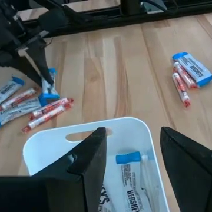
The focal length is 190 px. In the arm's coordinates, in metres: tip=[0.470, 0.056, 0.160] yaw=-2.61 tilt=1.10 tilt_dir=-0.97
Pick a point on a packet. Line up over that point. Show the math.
Packet: pixel (49, 88)
Where the gripper would land: (147, 205)
Gap right in the image ≈ -0.159 m
Gap up in the image ≈ 0.195 m
Image right, in the arm's axes = (cos(yaw), sin(yaw)) = (cos(-2.61), sin(-2.61)) = (-0.862, -0.507)
Image up, in the arm's axes = (-sin(yaw), cos(yaw)) = (0.507, -0.862)
Move = gap right × image right + gap up × image up = -0.159 × (-0.862, -0.507) + 0.195 × (0.507, -0.862) = (0.236, -0.087) m
New position = tip + move = (0.470, 0.056) + (0.236, -0.087) = (0.706, -0.031) m
Length of the move = √(0.236² + (-0.087)²) = 0.252 m
Already lined up (within 0.02 m)? 0.252 ≥ 0.02, so no
